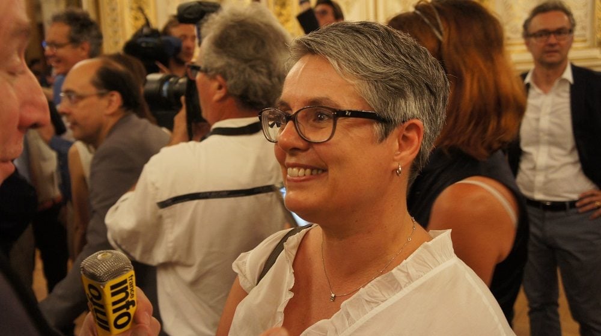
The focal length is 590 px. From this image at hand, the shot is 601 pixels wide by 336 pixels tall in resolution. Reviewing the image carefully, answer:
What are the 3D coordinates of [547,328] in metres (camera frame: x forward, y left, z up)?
(3.16, -1.32, -0.86)

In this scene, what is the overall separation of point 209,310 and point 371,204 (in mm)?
849

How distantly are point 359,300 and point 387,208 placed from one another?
0.20 metres

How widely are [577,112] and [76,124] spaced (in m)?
2.48

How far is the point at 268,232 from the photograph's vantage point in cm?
185

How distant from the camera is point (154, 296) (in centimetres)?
208

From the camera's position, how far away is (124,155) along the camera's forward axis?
2377 mm

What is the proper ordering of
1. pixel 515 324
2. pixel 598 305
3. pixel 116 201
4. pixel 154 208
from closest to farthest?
pixel 154 208 < pixel 116 201 < pixel 598 305 < pixel 515 324

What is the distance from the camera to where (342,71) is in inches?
43.7

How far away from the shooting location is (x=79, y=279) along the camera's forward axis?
7.03ft

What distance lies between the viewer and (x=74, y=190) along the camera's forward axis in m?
2.78

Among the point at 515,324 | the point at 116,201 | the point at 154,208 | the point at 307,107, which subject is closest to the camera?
the point at 307,107

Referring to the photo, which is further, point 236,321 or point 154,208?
point 154,208

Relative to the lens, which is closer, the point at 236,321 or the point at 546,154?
the point at 236,321

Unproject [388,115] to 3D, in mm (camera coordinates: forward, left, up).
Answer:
(1127, -167, 99)

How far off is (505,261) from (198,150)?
0.94 m

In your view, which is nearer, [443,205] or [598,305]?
[443,205]

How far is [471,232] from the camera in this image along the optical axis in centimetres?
142

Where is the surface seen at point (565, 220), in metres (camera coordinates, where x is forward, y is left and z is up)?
(3.04, -1.36, -0.27)

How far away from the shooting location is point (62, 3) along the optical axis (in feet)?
29.2

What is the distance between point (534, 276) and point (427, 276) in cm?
231

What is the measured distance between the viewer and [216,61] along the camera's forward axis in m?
1.91

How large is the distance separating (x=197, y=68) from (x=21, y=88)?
1.19 meters
